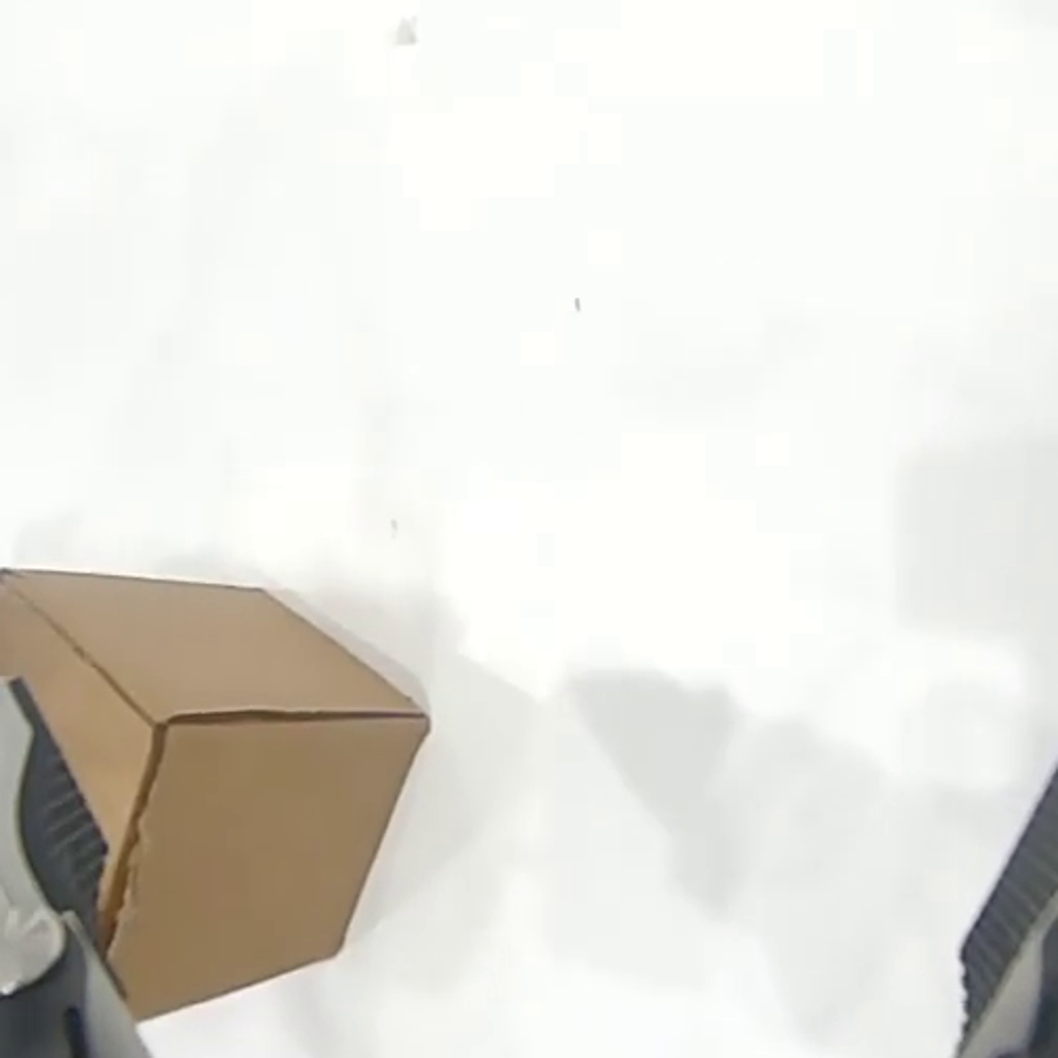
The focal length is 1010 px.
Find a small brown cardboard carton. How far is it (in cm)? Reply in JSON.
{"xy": [240, 756], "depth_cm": 21.9}
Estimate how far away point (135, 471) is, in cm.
34.7
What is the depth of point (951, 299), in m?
0.198
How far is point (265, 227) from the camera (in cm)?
31.5
